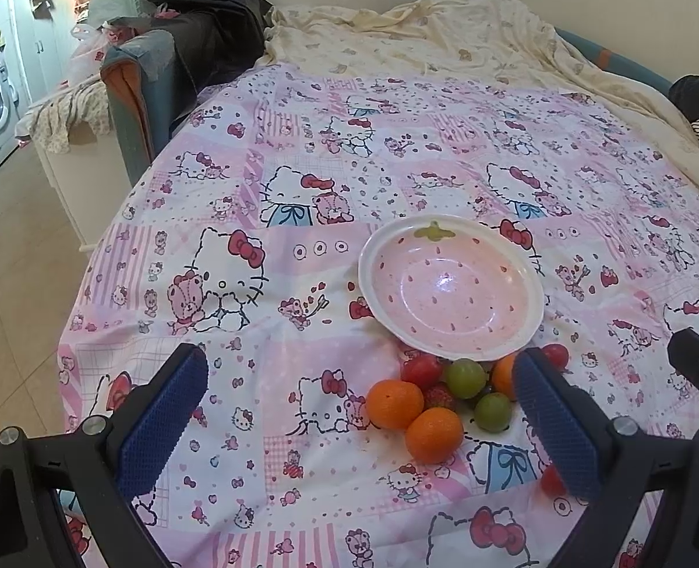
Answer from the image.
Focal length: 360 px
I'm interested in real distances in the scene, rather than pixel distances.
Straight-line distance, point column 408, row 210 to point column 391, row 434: 27.4 centimetres.
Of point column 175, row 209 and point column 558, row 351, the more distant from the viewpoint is point column 175, row 209.
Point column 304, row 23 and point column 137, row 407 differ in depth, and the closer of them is point column 137, row 407.
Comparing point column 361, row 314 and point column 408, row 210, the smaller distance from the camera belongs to point column 361, row 314.
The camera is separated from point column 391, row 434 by 26.3 centimetres.
